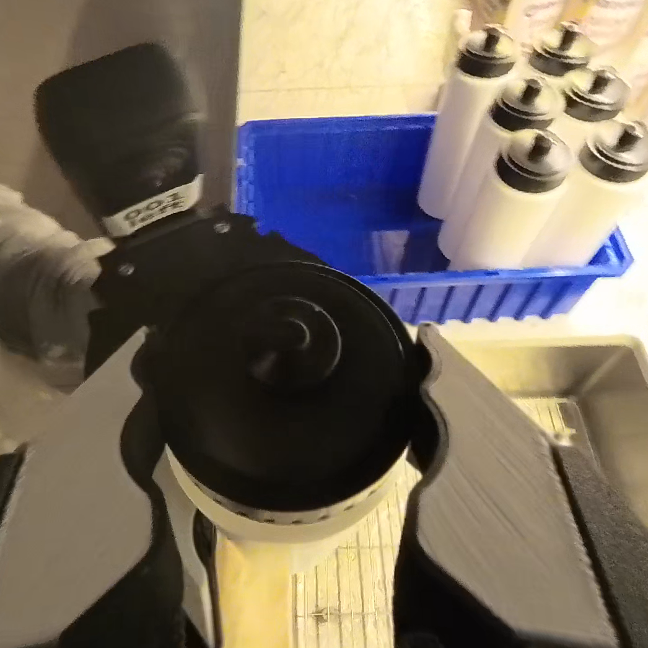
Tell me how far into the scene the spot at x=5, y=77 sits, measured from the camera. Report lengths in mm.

approx. 2461mm

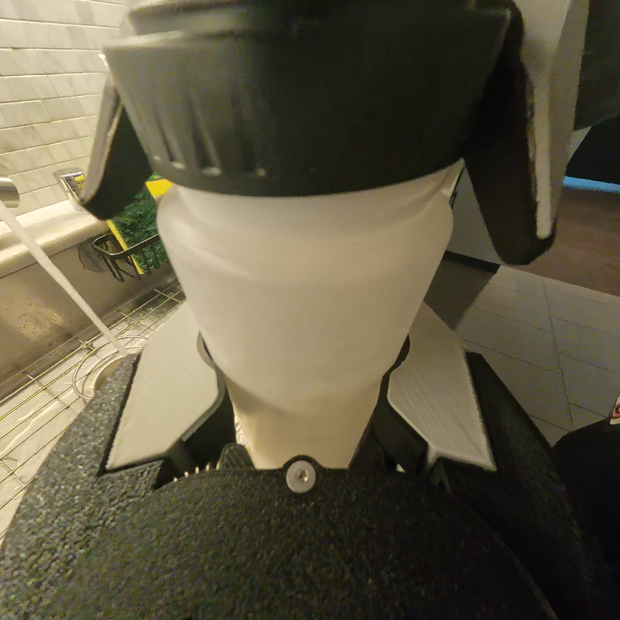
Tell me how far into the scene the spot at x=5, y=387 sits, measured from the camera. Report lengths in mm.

approx. 387mm

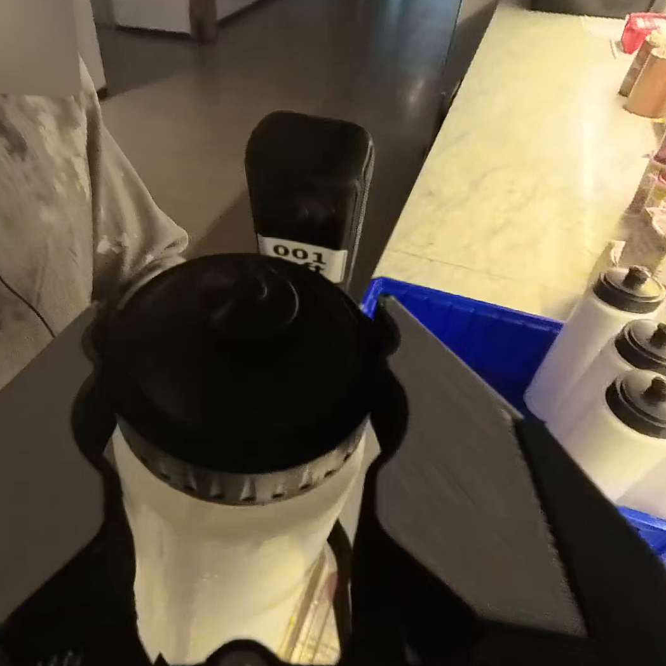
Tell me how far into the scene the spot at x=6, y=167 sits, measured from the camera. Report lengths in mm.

approx. 262mm

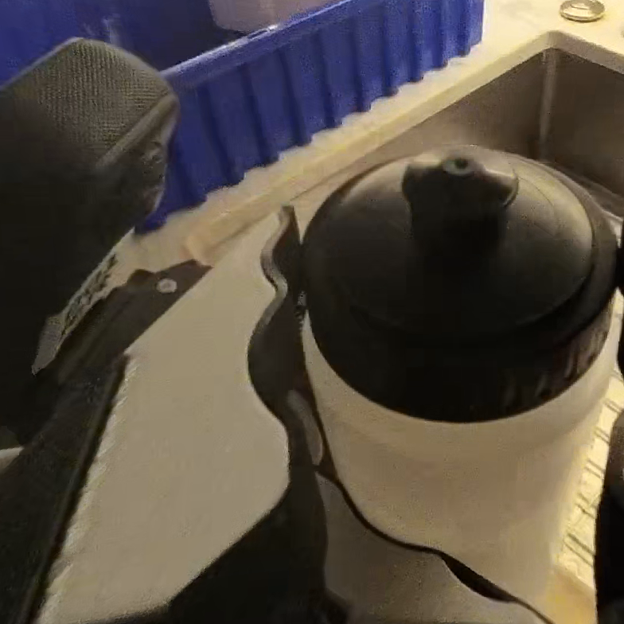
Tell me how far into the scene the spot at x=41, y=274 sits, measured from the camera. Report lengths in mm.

approx. 147mm

